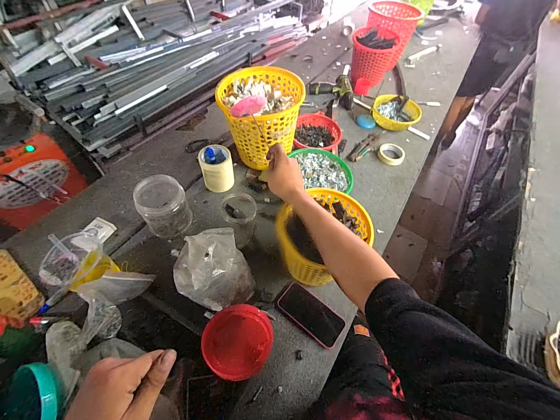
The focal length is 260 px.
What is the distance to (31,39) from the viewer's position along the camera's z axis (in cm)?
151.6

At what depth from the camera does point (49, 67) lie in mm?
1549

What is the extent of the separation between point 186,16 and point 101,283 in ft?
7.366

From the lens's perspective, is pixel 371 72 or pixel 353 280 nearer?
pixel 353 280

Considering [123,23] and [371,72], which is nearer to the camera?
[371,72]

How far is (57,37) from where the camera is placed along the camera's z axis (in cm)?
149.1

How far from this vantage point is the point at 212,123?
101.4 centimetres

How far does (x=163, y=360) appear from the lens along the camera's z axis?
0.913ft

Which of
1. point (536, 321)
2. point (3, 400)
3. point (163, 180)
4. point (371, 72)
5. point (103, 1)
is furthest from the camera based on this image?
point (103, 1)

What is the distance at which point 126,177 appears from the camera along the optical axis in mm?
833

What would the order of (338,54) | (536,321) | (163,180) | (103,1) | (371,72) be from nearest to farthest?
(163,180), (536,321), (371,72), (338,54), (103,1)

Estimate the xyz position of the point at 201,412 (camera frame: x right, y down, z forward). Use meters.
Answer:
(-0.137, 0.354, 0.453)

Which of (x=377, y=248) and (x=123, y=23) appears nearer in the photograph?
(x=377, y=248)

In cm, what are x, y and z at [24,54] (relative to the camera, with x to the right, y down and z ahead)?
(-142.7, -87.1, 144.1)

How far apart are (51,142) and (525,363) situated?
2.112 meters

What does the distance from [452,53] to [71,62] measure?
2.464 metres

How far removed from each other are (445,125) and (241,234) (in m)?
2.518

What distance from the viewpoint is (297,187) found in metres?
0.540

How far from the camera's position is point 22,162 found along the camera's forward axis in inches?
49.69

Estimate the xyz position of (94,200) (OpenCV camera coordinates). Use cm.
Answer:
(-54.6, -2.7, 75.9)

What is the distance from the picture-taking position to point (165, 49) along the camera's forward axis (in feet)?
5.701

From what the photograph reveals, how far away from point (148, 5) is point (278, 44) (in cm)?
103.1

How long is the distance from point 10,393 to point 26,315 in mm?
165
